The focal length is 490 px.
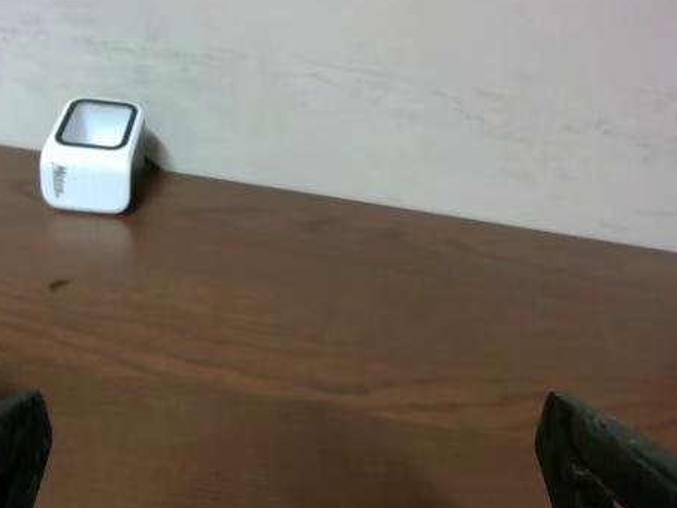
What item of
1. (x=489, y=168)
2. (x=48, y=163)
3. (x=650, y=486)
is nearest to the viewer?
(x=650, y=486)

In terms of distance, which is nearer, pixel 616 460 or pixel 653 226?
pixel 616 460

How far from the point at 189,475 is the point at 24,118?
0.514 metres

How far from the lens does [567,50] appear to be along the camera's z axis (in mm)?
518

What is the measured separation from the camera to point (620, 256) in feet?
1.972

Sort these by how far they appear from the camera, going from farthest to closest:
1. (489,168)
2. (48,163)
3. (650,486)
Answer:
(489,168), (48,163), (650,486)

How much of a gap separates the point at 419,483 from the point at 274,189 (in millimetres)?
393

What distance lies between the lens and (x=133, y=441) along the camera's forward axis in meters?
0.264

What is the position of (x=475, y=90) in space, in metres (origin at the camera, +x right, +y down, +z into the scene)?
(0.145, -0.175, 0.537)

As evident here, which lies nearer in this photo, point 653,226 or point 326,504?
point 326,504

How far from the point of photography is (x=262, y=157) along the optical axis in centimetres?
57.5

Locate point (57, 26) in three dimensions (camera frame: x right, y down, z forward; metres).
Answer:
(-0.314, -0.256, 0.511)

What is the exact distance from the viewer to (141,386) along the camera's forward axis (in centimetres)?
29.8

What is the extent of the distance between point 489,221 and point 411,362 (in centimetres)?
30.3

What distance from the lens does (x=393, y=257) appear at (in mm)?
501

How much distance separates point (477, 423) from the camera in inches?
13.04

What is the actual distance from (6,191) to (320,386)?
0.394 meters

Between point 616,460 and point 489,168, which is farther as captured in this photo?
point 489,168

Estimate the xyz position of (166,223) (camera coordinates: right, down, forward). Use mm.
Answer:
(-174, -31, 475)

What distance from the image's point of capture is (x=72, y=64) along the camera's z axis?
528mm

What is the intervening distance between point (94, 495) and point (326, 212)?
382 mm

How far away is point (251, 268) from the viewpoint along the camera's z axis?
43.7 centimetres

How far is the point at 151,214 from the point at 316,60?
0.788 ft
